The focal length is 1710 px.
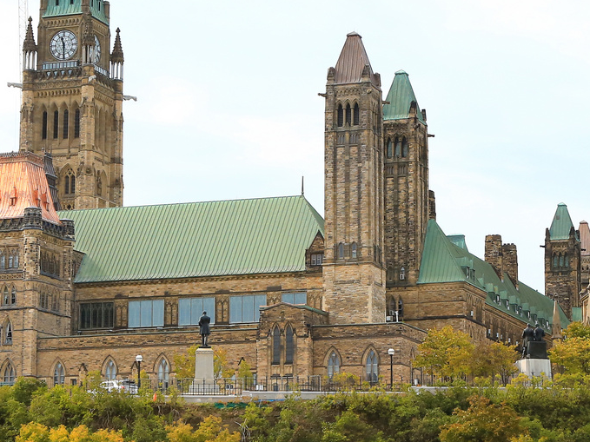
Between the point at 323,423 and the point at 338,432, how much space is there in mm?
1390

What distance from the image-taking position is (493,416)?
76478 mm

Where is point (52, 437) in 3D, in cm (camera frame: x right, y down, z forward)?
(-985, 879, 6937)

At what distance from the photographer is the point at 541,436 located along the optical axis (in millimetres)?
76222

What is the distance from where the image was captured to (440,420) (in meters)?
78.3

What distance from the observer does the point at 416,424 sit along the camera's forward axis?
78.6 metres

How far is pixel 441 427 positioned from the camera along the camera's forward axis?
77.7 meters

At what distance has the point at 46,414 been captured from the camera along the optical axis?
77.7 metres

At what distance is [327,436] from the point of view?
77758 millimetres

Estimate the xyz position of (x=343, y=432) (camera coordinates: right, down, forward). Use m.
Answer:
(2.23, 9.68, 78.32)

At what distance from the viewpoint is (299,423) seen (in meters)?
78.9

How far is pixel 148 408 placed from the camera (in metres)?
79.8

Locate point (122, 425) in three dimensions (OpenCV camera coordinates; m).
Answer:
(-8.00, 9.50, 79.43)

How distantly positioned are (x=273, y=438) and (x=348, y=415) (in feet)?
12.2
